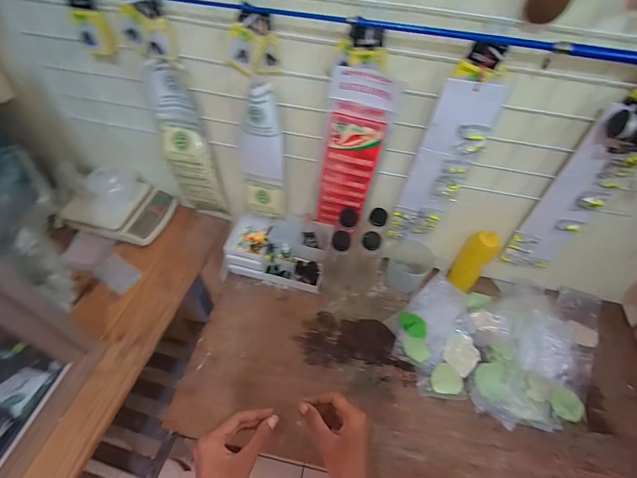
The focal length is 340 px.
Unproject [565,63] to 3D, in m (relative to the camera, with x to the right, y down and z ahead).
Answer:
(0.341, -0.243, 0.475)

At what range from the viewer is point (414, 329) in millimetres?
781

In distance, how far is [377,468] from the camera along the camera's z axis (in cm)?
64.1

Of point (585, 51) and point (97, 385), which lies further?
point (97, 385)

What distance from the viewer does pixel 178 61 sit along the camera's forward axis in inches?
23.32

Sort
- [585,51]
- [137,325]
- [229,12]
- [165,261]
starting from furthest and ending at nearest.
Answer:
1. [165,261]
2. [137,325]
3. [229,12]
4. [585,51]

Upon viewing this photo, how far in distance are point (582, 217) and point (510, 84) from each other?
0.32 meters

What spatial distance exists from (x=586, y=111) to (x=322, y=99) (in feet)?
1.34

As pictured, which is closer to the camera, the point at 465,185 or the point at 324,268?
the point at 465,185

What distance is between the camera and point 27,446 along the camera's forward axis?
0.52 metres

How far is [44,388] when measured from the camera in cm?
55.3

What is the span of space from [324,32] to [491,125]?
0.30 m

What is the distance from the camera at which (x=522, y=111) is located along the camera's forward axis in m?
0.54

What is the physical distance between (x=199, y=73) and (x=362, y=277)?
1.773 feet

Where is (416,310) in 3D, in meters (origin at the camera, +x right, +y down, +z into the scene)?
(0.231, 0.168, 0.812)

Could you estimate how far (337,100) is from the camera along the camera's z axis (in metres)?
0.58

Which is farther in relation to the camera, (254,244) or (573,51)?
(254,244)

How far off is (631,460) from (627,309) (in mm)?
403

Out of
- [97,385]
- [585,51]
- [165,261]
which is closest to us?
[585,51]

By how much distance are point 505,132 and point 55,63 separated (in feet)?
2.75

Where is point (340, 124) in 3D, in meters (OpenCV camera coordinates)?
(0.039, -0.202, 0.607)

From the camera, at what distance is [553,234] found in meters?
0.71

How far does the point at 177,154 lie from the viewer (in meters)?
0.70
